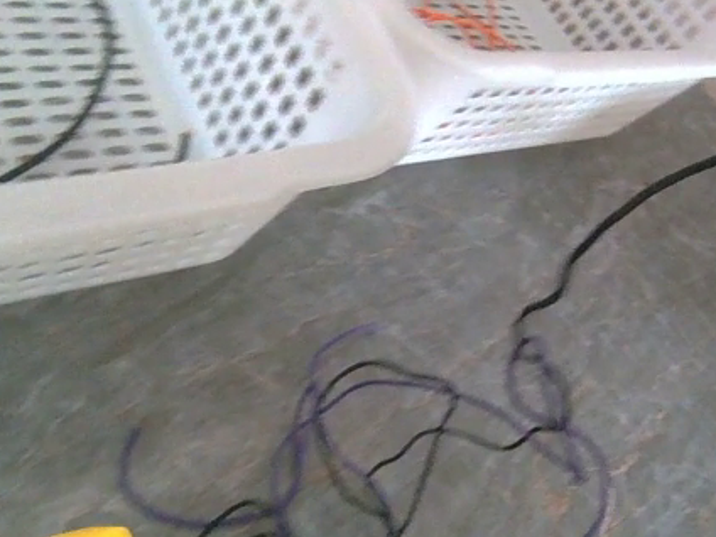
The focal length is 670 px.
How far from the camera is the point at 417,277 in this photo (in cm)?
31.5

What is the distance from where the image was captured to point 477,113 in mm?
299

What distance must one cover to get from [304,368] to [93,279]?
0.085 meters

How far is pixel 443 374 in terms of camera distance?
0.952ft

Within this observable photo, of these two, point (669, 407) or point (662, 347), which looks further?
point (662, 347)

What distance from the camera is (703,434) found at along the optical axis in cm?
32.2

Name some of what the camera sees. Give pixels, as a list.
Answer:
- tangled cables [379,482]

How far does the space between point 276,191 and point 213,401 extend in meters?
0.106

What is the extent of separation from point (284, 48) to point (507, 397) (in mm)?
173

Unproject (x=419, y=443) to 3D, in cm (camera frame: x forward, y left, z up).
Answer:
(26.8, -2.5, -7.2)

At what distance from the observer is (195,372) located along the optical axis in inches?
10.01

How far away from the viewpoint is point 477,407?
0.939ft

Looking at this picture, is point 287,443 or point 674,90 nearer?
point 287,443

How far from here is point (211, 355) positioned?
0.854 ft

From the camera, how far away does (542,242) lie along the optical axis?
1.174 feet

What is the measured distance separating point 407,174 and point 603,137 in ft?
0.536

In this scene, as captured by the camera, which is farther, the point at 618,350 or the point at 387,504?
the point at 618,350

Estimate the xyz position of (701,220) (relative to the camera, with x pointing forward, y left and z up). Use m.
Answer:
(0.422, -0.227, 0.032)
